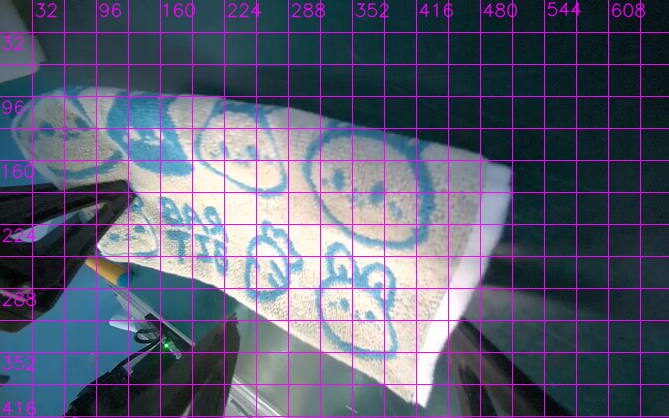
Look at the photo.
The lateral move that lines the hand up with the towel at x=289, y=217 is 2 centimeters left.
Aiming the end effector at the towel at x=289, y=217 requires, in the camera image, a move up.
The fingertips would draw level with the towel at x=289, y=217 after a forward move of 4 centimeters.
